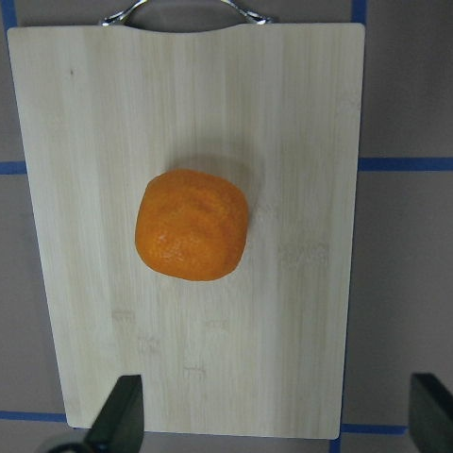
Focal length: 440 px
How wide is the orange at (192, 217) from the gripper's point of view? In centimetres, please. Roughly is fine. approximately 7cm
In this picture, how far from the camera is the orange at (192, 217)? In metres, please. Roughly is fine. approximately 0.27m
